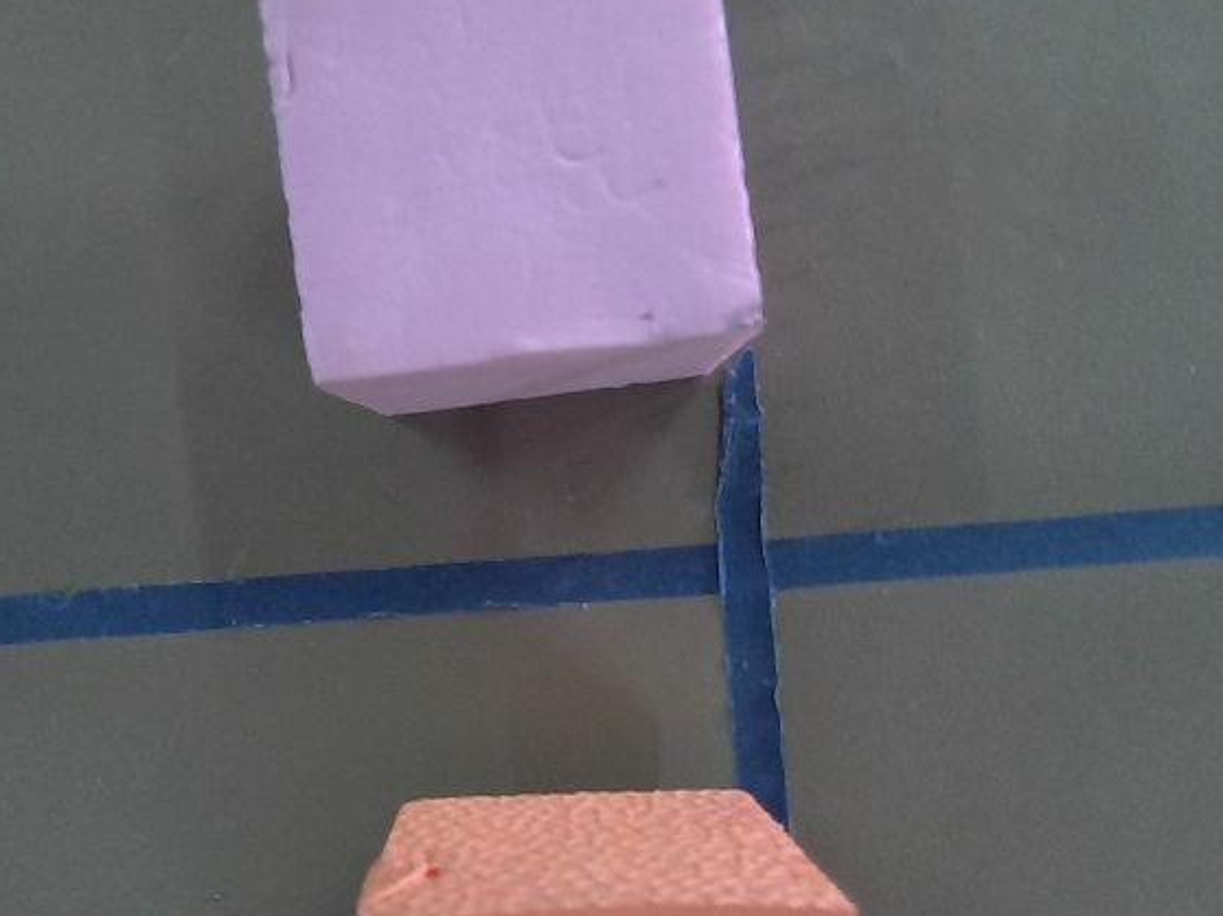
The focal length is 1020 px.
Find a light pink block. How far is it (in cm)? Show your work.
Pixel: (513, 178)
Opposite edges: (287, 200), (739, 142)
Span in the image = √((739 - 287)² + (200 - 142)²) = 456 px
True span ≈ 6.2 cm
Depth = focal length · true span / span in the image = 1020 · 6.2 / 456 = 13.9 cm
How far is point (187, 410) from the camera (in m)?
0.200
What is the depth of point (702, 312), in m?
0.137
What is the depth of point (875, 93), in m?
0.194
